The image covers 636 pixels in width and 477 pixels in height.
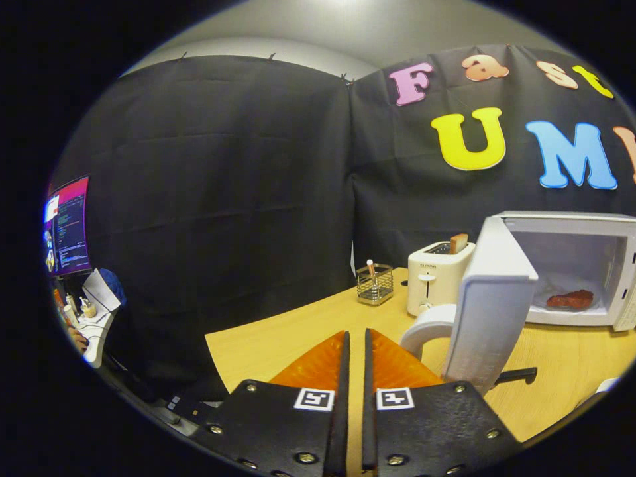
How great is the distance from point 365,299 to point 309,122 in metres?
0.959

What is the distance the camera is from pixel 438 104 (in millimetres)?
677

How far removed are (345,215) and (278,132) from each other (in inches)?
22.43

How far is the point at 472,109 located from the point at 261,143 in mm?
912

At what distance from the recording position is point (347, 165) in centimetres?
103.3

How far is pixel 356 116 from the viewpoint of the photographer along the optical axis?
1022mm

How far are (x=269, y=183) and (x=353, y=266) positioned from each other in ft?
2.013

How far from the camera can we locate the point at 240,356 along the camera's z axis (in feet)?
1.186

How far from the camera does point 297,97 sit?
0.918m

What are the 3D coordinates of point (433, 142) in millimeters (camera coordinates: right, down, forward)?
(458, -478, 733)

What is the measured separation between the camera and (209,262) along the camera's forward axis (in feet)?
2.570

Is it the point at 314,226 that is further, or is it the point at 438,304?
the point at 314,226

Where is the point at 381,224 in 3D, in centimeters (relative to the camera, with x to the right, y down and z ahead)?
(29.1, -7.8, 97.4)

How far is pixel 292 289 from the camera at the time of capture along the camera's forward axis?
940 mm

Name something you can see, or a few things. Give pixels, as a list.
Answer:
- wire basket [375, 285]
- open microwave [634, 265]
- monitor [67, 225]

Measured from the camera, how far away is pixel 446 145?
2.261ft

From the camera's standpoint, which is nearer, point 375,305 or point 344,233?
point 375,305

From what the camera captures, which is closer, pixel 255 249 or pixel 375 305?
pixel 375 305
